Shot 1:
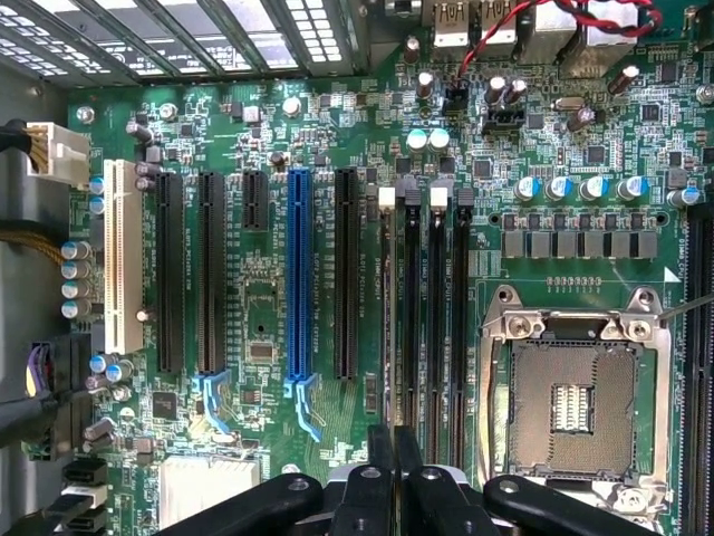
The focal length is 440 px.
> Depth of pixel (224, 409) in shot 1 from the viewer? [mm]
~204 mm.
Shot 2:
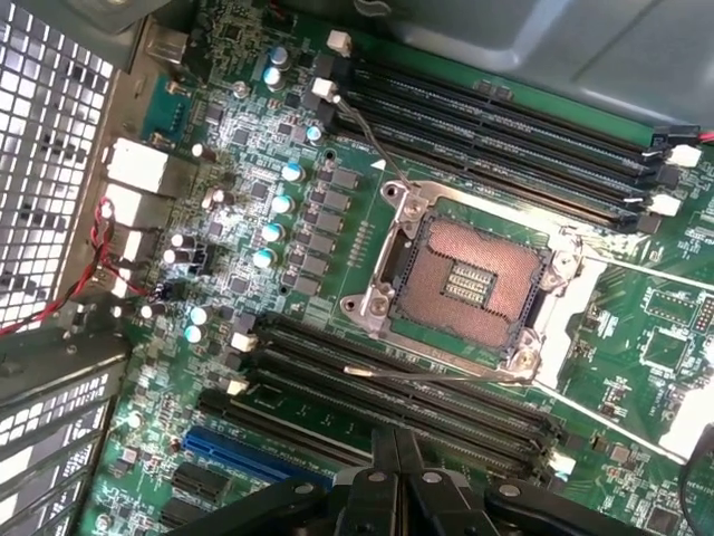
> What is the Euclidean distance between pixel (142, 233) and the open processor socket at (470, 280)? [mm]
~153 mm.
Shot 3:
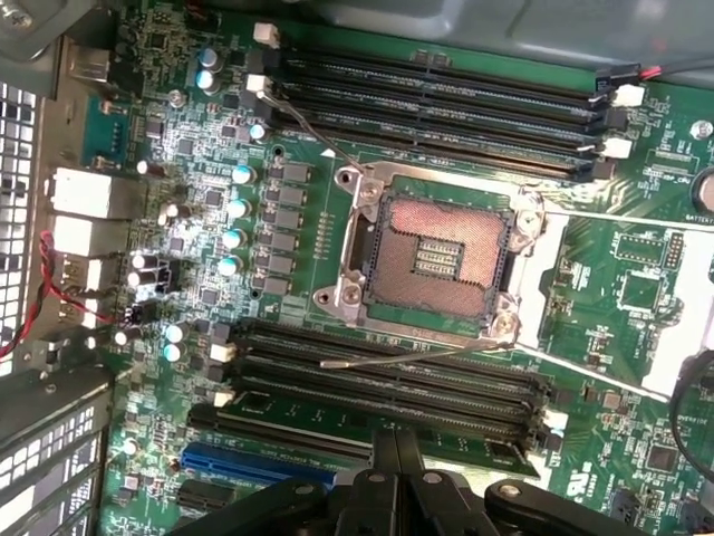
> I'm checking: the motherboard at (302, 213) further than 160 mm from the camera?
Yes.
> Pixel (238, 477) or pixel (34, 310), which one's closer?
Pixel (34, 310).
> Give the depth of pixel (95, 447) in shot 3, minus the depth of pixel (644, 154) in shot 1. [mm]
34 mm.
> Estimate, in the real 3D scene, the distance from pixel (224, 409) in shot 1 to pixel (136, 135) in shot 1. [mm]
~131 mm.
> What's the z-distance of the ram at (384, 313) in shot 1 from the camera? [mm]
~190 mm.
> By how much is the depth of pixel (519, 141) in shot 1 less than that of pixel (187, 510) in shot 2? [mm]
33 mm.
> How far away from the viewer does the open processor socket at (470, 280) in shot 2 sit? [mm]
~202 mm.
